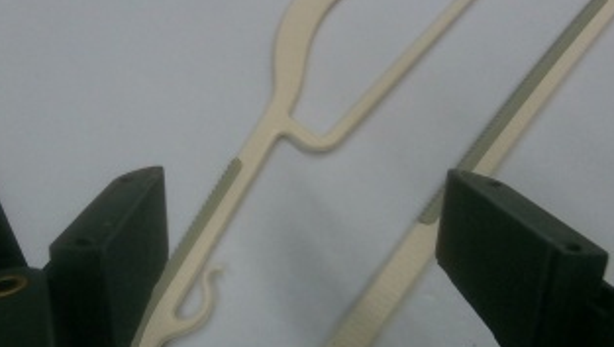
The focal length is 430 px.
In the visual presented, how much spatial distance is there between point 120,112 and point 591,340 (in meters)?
0.186

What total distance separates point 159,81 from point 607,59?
8.10 inches

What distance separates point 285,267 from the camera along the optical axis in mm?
165

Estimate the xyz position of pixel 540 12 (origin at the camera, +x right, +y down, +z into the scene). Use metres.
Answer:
(0.112, -0.078, 0.216)

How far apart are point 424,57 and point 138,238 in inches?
6.56

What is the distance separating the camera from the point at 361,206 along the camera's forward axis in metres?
0.175

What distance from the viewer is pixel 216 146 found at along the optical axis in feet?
0.607

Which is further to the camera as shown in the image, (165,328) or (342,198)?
(342,198)

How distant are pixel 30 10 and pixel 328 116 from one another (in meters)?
0.175

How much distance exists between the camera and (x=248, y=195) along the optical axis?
176 millimetres

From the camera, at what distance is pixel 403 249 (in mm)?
168

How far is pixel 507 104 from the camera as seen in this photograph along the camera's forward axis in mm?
193

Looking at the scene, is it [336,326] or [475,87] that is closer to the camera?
[336,326]

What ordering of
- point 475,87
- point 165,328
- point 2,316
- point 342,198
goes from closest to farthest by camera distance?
point 2,316
point 165,328
point 342,198
point 475,87

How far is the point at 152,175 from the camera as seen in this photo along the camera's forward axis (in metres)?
0.091

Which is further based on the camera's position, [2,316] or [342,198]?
[342,198]

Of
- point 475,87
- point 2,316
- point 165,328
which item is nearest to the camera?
point 2,316

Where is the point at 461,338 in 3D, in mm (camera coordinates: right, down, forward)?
(54, 58, 157)

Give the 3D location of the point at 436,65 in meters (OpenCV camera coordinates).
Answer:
(0.059, -0.050, 0.203)

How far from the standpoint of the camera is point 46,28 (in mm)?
212

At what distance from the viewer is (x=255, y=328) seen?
0.512 feet

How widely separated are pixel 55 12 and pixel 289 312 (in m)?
0.198

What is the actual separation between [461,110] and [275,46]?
0.091 meters
